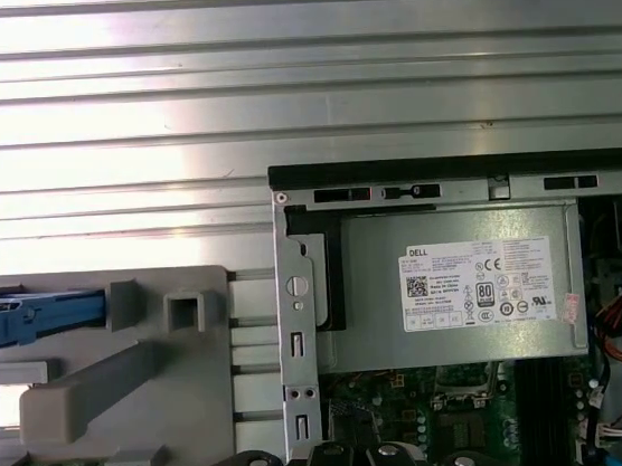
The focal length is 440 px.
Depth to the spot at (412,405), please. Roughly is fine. 0.35 m
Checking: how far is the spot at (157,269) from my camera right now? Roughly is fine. 0.37 m
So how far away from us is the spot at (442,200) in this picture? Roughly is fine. 0.21 m
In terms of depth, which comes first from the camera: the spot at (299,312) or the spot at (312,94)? the spot at (299,312)
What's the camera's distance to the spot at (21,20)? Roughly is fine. 0.39 m
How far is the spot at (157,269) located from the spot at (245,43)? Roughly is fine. 0.21 m
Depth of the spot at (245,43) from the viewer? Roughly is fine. 0.39 m
